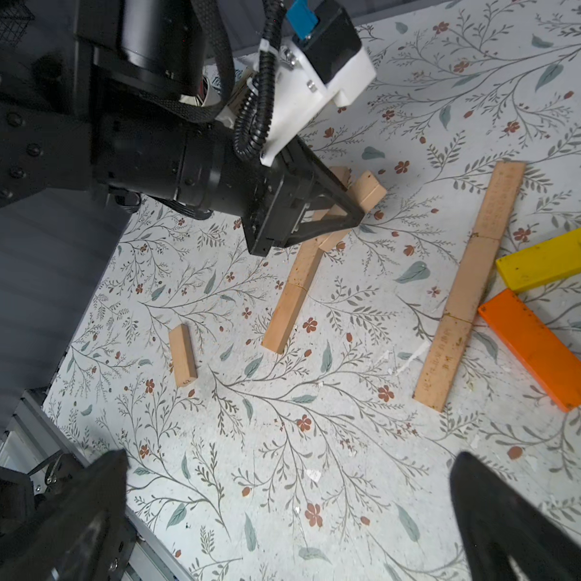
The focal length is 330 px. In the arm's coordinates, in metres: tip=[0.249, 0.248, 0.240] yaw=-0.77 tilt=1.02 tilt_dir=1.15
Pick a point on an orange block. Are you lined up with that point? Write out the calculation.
Orange block: pixel (561, 374)
Going straight down, the gripper lands at: (422, 465)
Error right in the image ≈ 0.110 m
Error up in the image ≈ 0.056 m
Image right, in the arm's axes = (cos(yaw), sin(yaw)) = (cos(-0.77), sin(-0.77)) = (0.718, -0.696)
Image up, in the arm's axes = (-sin(yaw), cos(yaw)) = (0.696, 0.718)
Move = error right * image right + error up * image up = 0.110 * (0.718, -0.696) + 0.056 * (0.696, 0.718) = (0.118, -0.036) m
Target = tip + move = (0.249, 0.248) + (0.118, -0.036) = (0.367, 0.212) m
Length of the move = sqrt(0.118^2 + (-0.036)^2) = 0.123 m
Lined up (within 0.02 m)? 0.123 >= 0.02, so no
